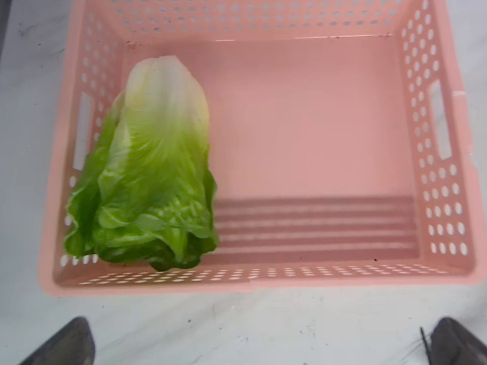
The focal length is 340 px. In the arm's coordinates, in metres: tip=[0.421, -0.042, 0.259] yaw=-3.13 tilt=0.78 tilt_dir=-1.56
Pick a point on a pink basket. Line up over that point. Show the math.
Pink basket: pixel (262, 282)
Spot straight below the gripper: (269, 291)
Error right in the picture ≈ -0.005 m
Error up in the picture ≈ 0.006 m
Picture right, in the arm's axes = (cos(yaw), sin(yaw)) = (cos(-3.13), sin(-3.13)) = (-1.000, -0.012)
Picture up, in the arm's axes = (-sin(yaw), cos(yaw)) = (0.012, -1.000)
Move = error right · picture right + error up · picture up = -0.005 · (-1.000, -0.012) + 0.006 · (0.012, -1.000) = (0.005, -0.006) m
Goal = tip + move = (0.421, -0.042) + (0.005, -0.006) = (0.426, -0.048) m
Distance to move = √(0.005² + (-0.006)²) = 0.008 m
Lined up to begin with (within 0.02 m)? 0.008 < 0.02, so yes
